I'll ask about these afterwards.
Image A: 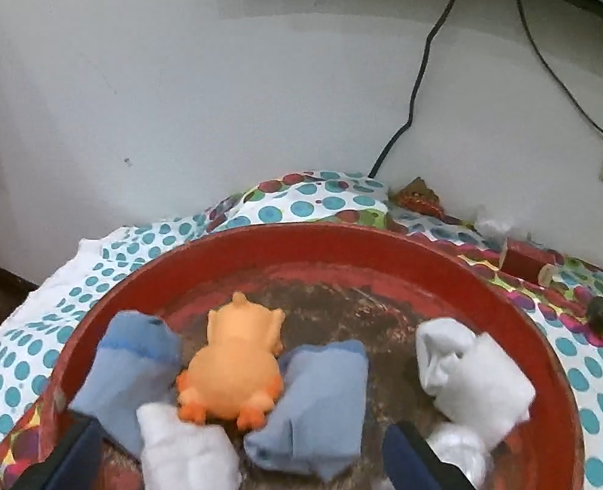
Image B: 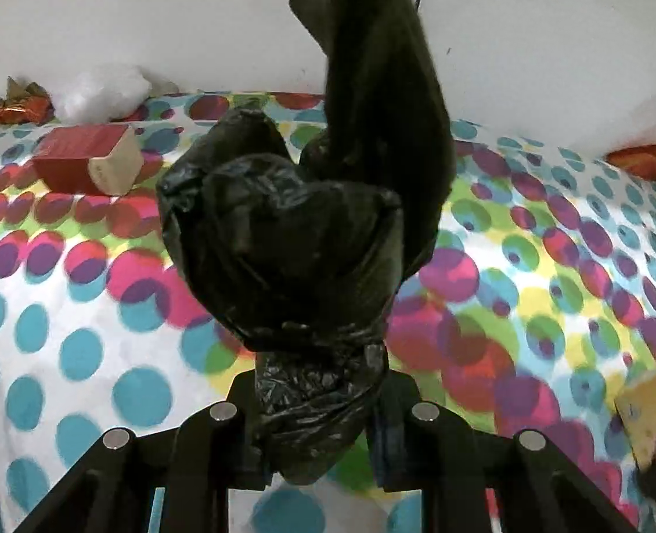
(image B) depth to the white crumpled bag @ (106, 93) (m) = 0.180
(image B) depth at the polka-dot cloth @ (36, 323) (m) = 0.122
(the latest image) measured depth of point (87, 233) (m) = 0.152
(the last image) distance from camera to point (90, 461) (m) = 0.053
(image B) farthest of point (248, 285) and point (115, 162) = point (115, 162)
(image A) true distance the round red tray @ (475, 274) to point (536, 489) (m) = 0.170
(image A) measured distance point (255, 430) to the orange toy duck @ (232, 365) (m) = 0.036
